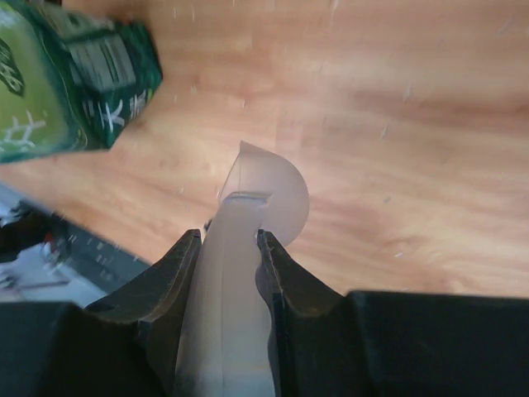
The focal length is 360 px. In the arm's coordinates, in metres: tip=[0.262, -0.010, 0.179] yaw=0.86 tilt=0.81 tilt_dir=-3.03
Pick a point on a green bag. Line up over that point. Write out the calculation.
Green bag: at (17, 86)
Where the gripper would land: (357, 156)
Gap right in the image ≈ -0.217 m
Gap up in the image ≈ 0.056 m
Image right, in the arm's axes = (cos(yaw), sin(yaw)) = (cos(0.86), sin(0.86)) = (0.652, 0.758)
Image up, in the arm's axes = (-sin(yaw), cos(yaw)) = (-0.758, 0.652)
Move = gap right * image right + gap up * image up = -0.217 * (0.652, 0.758) + 0.056 * (-0.758, 0.652) = (-0.184, -0.128) m
New position = tip + move = (0.262, -0.010) + (-0.184, -0.128) = (0.078, -0.138) m
Distance to move = sqrt((-0.184)^2 + (-0.128)^2) = 0.224 m
Already lined up (within 0.02 m)? 0.224 >= 0.02, so no
